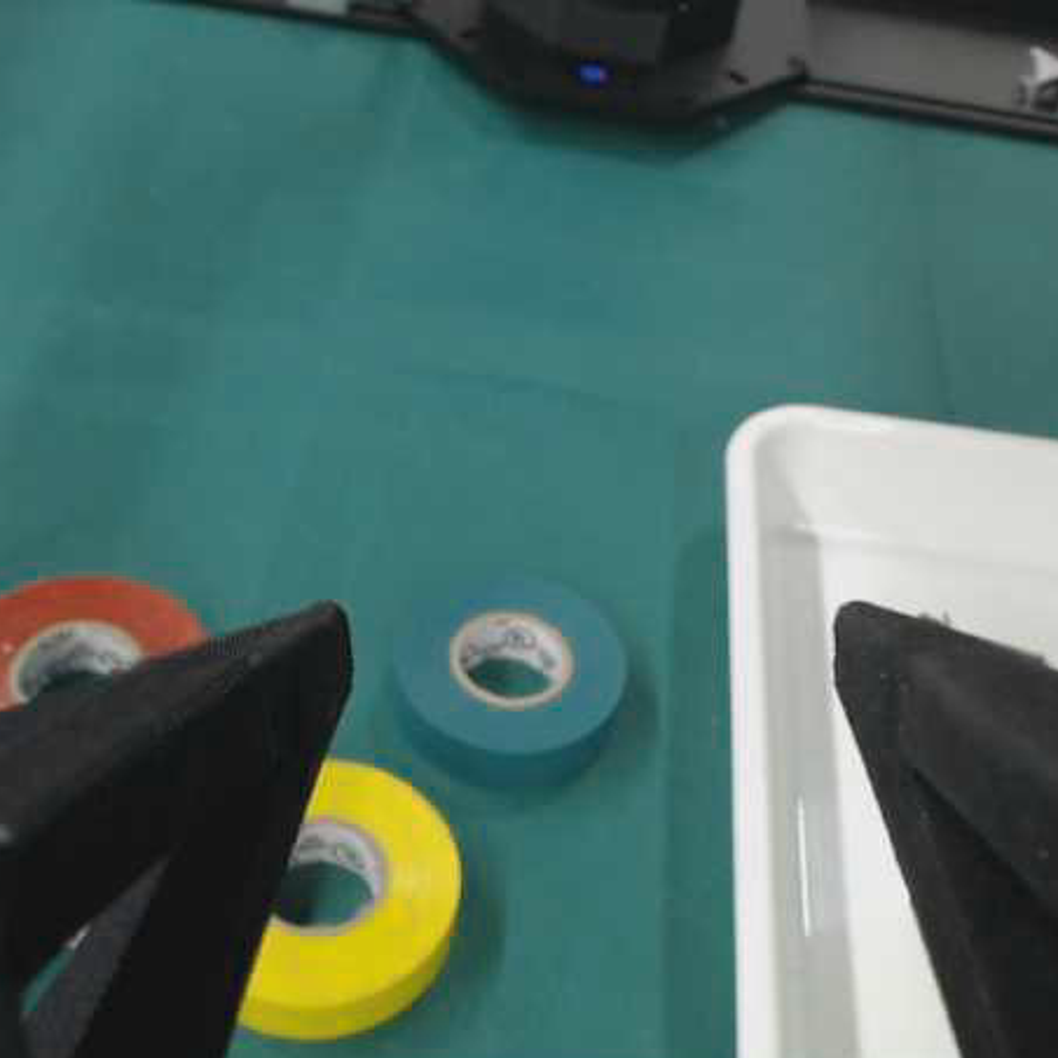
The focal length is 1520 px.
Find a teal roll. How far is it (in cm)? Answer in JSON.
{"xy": [509, 668], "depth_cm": 47.2}
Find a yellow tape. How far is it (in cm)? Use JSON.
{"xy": [326, 981], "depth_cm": 37.3}
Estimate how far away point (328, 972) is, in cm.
37.5
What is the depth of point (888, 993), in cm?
41.2
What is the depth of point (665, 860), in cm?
43.4
